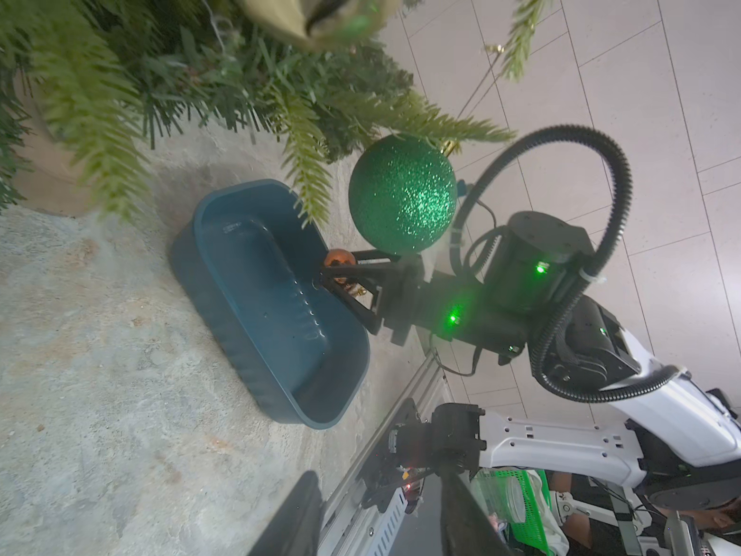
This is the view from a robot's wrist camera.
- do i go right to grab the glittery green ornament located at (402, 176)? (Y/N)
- Y.
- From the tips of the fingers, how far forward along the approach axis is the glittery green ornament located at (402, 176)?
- 10.8 cm forward.
